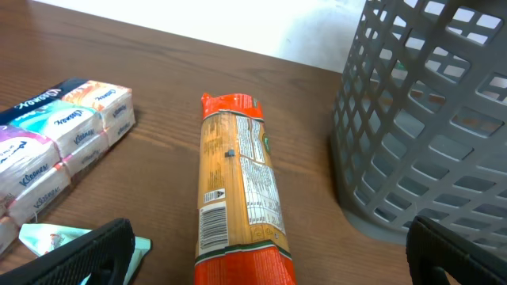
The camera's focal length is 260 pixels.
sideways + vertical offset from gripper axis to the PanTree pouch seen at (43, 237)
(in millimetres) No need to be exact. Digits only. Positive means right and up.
[-145, -63]
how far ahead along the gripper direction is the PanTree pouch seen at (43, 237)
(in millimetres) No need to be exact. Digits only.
57
